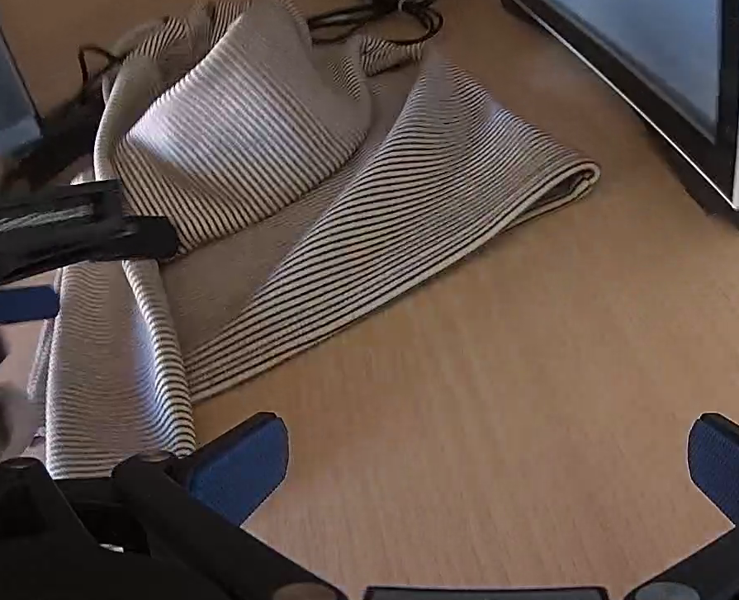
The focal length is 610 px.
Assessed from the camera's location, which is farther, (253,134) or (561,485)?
(253,134)

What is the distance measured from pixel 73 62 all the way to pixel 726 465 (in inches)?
23.81

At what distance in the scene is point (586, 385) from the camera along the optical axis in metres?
0.22

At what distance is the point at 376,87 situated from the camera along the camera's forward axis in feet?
1.33

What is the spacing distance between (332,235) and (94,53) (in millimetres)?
379

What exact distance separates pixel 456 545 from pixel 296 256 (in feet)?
0.50

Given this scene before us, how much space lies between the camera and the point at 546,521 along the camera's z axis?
7.36 inches

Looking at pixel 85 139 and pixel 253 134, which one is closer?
pixel 253 134

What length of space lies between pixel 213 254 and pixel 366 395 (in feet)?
0.45

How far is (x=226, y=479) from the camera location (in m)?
0.11

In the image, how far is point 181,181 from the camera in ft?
1.09

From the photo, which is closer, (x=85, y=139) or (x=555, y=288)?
(x=555, y=288)

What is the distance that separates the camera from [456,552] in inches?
7.50

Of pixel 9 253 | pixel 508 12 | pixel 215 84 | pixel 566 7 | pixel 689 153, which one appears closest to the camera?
pixel 9 253

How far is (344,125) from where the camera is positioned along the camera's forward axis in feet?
1.14

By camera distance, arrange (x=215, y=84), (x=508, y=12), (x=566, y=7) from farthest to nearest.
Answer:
(x=508, y=12) > (x=566, y=7) > (x=215, y=84)

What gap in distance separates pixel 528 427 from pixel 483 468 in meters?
0.02

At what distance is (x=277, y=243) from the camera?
317 mm

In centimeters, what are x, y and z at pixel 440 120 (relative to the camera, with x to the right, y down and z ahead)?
(3.8, -10.1, 33.5)

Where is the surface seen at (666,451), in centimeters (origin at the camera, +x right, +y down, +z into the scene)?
(9.9, 5.3, 18.7)

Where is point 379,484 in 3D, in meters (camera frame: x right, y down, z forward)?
(0.002, 0.067, 0.217)

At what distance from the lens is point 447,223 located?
0.29m

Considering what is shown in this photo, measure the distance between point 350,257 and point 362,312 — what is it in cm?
3.0
